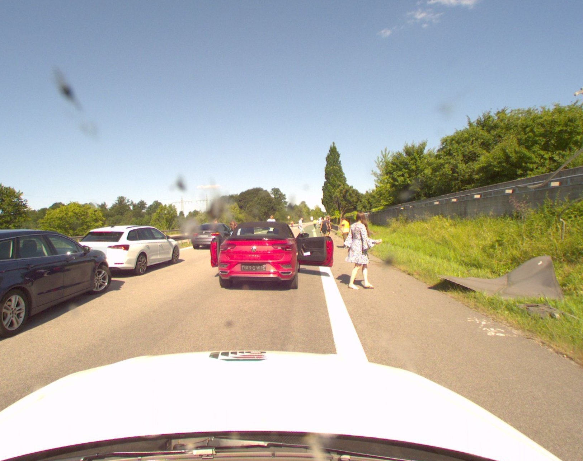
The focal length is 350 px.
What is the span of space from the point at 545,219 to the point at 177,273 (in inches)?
436

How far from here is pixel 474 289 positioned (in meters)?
7.48

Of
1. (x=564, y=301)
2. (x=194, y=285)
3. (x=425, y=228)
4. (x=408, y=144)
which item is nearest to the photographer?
(x=564, y=301)

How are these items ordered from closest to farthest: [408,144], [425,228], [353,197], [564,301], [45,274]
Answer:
1. [45,274]
2. [564,301]
3. [425,228]
4. [408,144]
5. [353,197]

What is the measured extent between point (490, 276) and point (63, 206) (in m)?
46.7

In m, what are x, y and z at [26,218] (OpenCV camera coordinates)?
(-28.41, -1.15, 32.84)

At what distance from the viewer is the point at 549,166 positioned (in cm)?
1570

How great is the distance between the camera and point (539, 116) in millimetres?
16044

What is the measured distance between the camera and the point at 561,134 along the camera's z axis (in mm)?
15237

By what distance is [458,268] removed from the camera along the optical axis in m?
11.3

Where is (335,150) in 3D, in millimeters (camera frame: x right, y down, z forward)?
(7212, -14300, 64726)

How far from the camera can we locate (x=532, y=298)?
687 centimetres

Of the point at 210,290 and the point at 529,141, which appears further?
the point at 529,141

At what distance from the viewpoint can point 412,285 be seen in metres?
8.49

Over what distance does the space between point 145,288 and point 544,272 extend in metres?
8.91

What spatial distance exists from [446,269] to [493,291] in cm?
268

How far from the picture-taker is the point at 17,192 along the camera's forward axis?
32.5m

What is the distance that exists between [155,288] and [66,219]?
42.2m

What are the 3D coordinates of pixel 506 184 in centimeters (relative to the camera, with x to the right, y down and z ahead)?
(831, -184, 1555)

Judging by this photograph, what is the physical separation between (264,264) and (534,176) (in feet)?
36.8

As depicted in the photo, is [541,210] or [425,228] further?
[425,228]

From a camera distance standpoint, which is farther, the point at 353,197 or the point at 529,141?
the point at 353,197

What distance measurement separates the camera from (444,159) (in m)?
21.3
